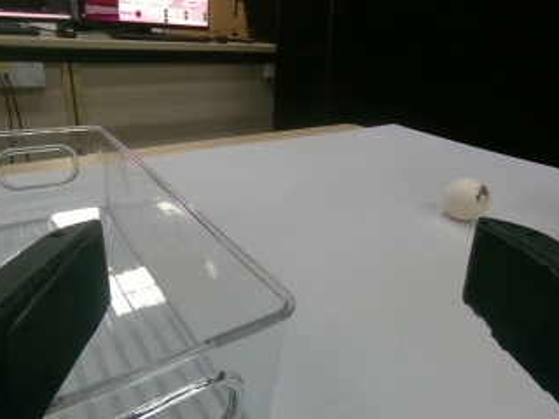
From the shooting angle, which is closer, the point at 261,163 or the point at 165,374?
the point at 165,374

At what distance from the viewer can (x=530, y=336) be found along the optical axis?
0.071 metres

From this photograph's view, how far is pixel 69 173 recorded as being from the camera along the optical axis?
297 mm

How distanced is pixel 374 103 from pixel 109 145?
1.165 metres

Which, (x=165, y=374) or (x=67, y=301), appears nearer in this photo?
(x=67, y=301)

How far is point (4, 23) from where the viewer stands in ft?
4.609

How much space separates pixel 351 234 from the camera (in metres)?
0.331

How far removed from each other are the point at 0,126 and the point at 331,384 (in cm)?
148.8

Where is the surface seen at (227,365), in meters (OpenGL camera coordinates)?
(-0.017, -0.050, -0.119)

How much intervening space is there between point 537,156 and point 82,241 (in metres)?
1.047

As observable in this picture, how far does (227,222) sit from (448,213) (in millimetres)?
221

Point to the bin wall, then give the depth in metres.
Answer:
(142, 262), 0.259 metres

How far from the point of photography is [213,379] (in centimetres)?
11.8

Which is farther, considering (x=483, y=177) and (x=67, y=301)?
(x=483, y=177)

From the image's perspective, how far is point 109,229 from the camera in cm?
29.4

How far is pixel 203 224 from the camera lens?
169mm

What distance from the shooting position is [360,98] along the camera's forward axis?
4.464 feet

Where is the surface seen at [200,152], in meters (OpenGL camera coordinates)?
(-0.104, 0.074, -0.487)
